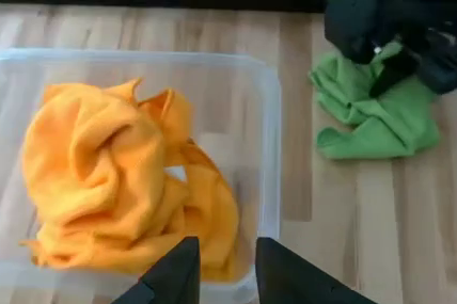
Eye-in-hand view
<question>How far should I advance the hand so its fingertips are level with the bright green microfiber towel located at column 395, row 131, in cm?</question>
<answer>27.8 centimetres</answer>
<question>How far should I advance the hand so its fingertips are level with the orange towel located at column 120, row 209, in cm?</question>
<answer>11.6 centimetres</answer>
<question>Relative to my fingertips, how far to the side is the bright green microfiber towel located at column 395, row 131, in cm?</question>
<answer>right by 20.1 centimetres</answer>
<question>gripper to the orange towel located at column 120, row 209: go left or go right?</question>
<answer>left</answer>
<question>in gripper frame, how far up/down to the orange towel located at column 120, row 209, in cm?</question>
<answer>down by 3.2 centimetres</answer>
